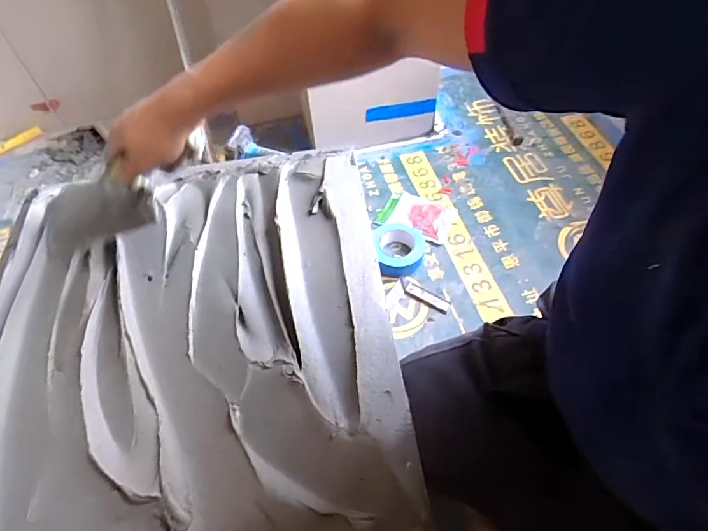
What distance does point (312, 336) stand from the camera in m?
0.529

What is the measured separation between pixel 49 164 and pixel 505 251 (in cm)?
125.6

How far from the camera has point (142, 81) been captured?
52.37 inches

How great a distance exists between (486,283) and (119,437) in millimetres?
769

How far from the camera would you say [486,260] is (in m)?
1.044

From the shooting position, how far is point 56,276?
1.946ft

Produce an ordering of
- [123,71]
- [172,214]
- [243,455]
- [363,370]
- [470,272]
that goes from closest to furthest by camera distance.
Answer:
[243,455], [363,370], [172,214], [470,272], [123,71]

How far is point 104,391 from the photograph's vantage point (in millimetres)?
489

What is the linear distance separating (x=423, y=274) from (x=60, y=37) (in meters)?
1.133

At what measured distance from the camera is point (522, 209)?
1.134 metres

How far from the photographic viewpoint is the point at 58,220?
623mm

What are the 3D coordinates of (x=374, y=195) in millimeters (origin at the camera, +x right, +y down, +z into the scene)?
(54, -183, 1178)

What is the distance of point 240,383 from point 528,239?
80.7 centimetres

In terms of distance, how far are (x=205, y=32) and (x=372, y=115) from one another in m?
0.464

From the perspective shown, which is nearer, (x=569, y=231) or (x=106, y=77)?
(x=569, y=231)

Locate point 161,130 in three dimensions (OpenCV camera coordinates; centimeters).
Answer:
(-19.5, -13.6, 45.7)

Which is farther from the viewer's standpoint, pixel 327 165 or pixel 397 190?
pixel 397 190

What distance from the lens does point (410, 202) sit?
1.146 m

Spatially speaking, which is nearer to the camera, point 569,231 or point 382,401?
point 382,401

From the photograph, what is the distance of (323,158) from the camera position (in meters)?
0.707

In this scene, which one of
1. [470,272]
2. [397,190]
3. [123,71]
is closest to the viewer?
[470,272]

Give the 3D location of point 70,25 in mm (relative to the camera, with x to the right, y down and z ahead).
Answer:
(-735, -621, 1173)

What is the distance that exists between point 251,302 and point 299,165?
0.832 ft
